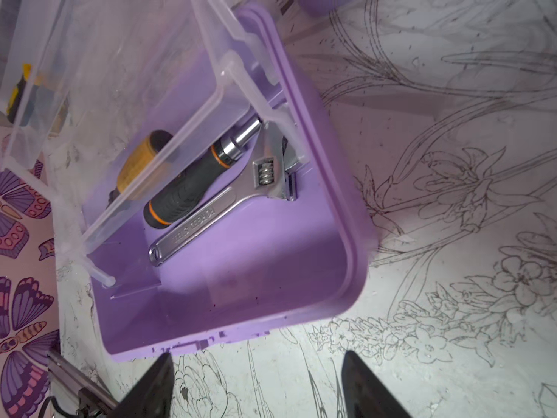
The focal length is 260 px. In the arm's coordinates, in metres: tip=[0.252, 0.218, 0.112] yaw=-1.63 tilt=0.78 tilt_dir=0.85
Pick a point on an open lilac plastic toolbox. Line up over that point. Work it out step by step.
Open lilac plastic toolbox: pixel (254, 274)
Where the gripper would land: (350, 299)
Offset right in the picture ≈ -0.082 m
Offset up in the picture ≈ 0.005 m
Picture right, in the arm's axes = (cos(yaw), sin(yaw)) = (cos(-1.63), sin(-1.63)) = (-0.059, -0.998)
Picture up, in the arm's axes = (-sin(yaw), cos(yaw)) = (0.998, -0.059)
Move = offset right × picture right + offset up × picture up = -0.082 × (-0.059, -0.998) + 0.005 × (0.998, -0.059) = (0.010, 0.082) m
Target = tip + move = (0.252, 0.218) + (0.010, 0.082) = (0.262, 0.300) m
Distance to move = √(0.010² + 0.082²) = 0.083 m
Already lined up (within 0.02 m)? 0.083 ≥ 0.02, so no
